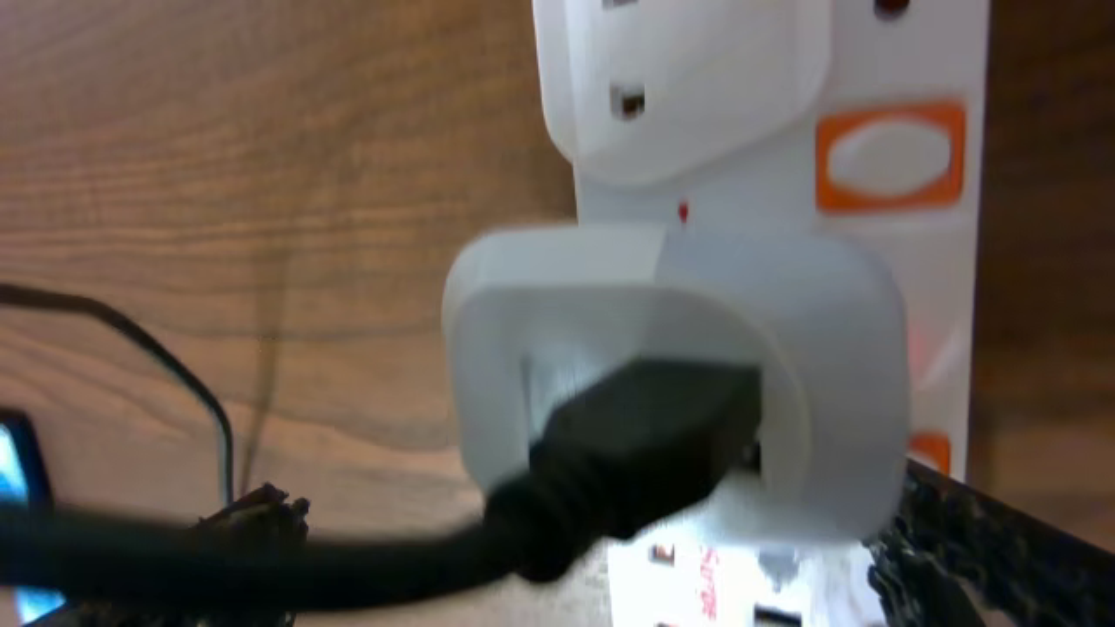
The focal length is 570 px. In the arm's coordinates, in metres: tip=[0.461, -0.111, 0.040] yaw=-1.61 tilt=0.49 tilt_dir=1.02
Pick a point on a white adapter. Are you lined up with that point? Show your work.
White adapter: at (575, 298)
Going straight down, the gripper lands at: (641, 414)
Offset right in the image ≈ 0.007 m, ignoring height (the point only appears left of the landing spot because of the viewpoint)
Offset up in the image ≈ 0.039 m
Image right, in the arm's axes = (cos(yaw), sin(yaw)) = (cos(-1.61), sin(-1.61)) = (-0.039, -0.999)
Image up, in the arm's axes = (-sin(yaw), cos(yaw)) = (0.999, -0.039)
Move = offset right × image right + offset up × image up = 0.007 × (-0.039, -0.999) + 0.039 × (0.999, -0.039) = (0.039, -0.009) m
Target = tip + move = (0.461, -0.111) + (0.039, -0.009) = (0.500, -0.120) m
Length of the move = √(0.039² + (-0.009)²) = 0.040 m
Lined up (within 0.02 m)? 0.040 ≥ 0.02, so no
